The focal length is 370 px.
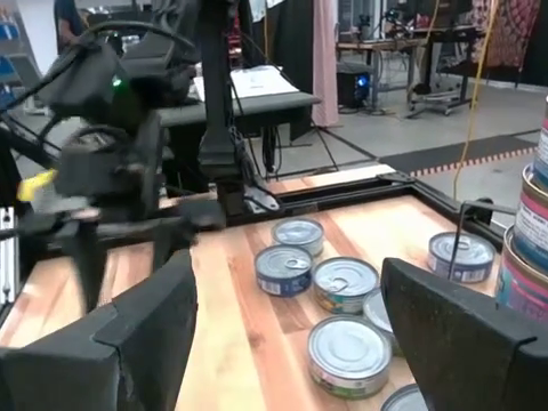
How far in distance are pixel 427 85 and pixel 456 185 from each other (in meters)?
2.890

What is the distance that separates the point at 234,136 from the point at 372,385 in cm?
43.8

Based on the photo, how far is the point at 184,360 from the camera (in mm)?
92

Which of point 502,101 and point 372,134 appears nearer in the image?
point 372,134

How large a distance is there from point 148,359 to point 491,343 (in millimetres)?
62

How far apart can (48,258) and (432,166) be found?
3149mm

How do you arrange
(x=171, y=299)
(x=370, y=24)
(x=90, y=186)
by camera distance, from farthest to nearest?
1. (x=370, y=24)
2. (x=90, y=186)
3. (x=171, y=299)

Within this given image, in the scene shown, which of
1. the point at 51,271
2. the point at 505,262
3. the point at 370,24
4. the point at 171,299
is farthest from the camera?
the point at 370,24

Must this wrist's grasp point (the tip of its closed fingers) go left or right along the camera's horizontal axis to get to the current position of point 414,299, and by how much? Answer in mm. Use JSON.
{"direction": "right", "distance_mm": 27}

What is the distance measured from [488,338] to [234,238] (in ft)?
2.017

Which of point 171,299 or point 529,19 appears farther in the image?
point 529,19

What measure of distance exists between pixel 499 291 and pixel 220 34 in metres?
0.509

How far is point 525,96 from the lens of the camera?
5.202m

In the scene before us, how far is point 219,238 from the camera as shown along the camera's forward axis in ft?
2.205

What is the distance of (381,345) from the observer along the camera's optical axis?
0.388m

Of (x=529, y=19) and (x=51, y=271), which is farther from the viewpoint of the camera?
(x=529, y=19)

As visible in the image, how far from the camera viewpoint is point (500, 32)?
5137 millimetres

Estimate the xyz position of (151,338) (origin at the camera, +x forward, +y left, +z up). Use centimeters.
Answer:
(7.1, 2.4, -2.6)

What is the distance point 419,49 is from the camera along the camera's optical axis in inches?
192.80

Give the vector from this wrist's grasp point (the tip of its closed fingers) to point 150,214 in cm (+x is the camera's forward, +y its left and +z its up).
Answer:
(23.1, 12.2, 1.1)

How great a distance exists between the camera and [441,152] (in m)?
3.490

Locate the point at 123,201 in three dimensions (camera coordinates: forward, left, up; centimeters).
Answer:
(33.5, 13.8, 0.4)

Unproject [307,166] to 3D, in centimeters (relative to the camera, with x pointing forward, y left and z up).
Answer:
(342.5, -30.6, 36.2)

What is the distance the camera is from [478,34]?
4.386 metres

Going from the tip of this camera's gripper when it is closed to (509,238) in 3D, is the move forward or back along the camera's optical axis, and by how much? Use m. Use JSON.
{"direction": "forward", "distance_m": 0.121}

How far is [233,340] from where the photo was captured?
44.7cm

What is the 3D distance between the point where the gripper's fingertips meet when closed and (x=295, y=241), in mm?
476
